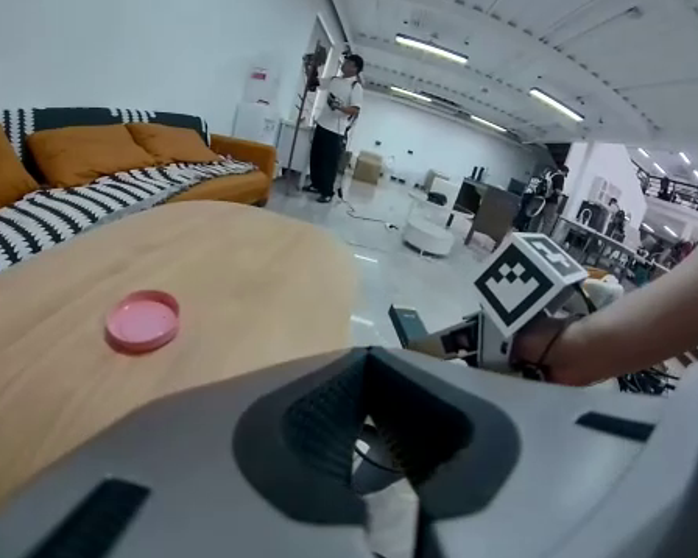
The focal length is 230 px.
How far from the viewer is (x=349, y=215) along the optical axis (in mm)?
2332

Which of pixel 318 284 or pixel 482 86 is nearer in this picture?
pixel 318 284

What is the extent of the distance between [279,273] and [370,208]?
8.468ft

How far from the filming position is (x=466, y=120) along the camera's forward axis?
413.8 cm

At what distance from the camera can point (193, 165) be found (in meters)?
1.035

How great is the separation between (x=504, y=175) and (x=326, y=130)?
4.703 metres

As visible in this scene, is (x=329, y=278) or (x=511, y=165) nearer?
(x=329, y=278)

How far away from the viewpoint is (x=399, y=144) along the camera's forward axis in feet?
14.789

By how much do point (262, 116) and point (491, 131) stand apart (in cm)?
515.3

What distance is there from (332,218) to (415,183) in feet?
11.798

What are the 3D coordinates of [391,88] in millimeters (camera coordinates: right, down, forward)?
(902, -4096, 4009)

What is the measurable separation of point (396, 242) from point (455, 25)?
3.255 metres

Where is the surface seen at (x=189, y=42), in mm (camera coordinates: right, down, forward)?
(-1058, -1422, 872)

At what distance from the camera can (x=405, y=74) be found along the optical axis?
3.819 meters

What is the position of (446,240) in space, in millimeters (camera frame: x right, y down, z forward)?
(816, -305, 1857)

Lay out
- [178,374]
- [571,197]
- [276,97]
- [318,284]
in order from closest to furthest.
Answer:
[178,374] < [318,284] < [276,97] < [571,197]

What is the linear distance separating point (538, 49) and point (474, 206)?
2439 millimetres

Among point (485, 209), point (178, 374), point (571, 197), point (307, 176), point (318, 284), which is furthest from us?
point (571, 197)

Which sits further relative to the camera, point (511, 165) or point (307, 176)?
point (511, 165)

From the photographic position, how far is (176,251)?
35.2 centimetres

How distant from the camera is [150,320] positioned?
23.3cm

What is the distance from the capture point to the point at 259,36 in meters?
1.360

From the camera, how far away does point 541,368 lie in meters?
0.165
